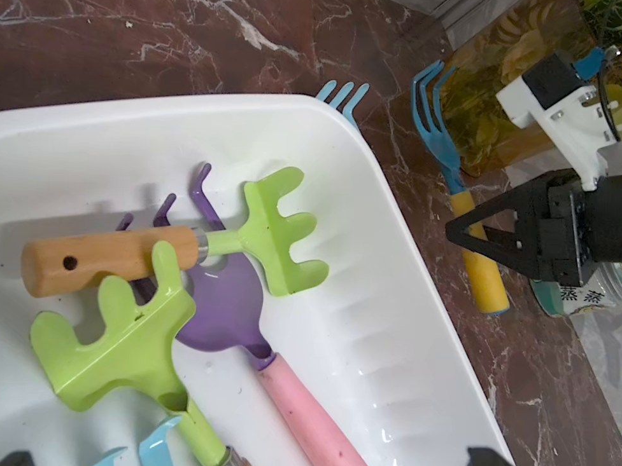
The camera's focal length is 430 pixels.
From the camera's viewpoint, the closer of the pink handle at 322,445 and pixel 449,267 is the pink handle at 322,445.
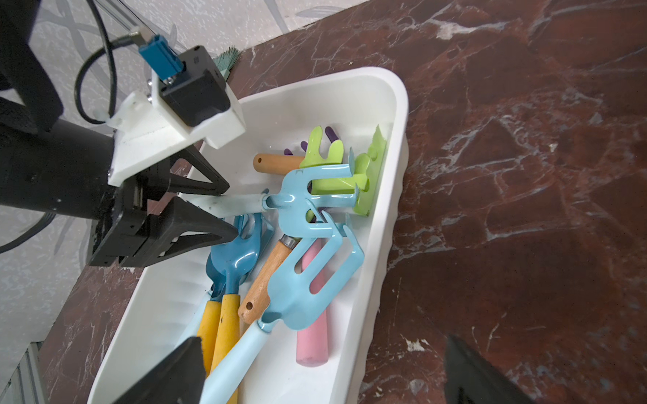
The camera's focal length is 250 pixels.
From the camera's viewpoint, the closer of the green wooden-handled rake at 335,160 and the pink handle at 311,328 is the pink handle.
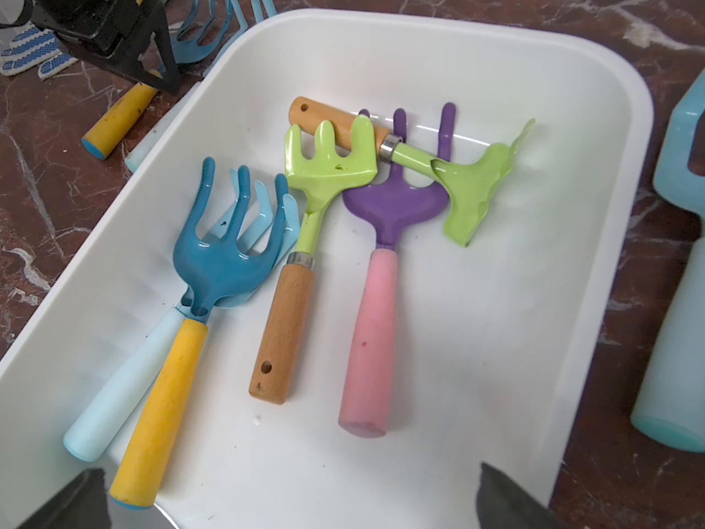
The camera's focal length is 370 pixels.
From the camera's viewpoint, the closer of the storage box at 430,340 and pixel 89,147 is the storage box at 430,340.
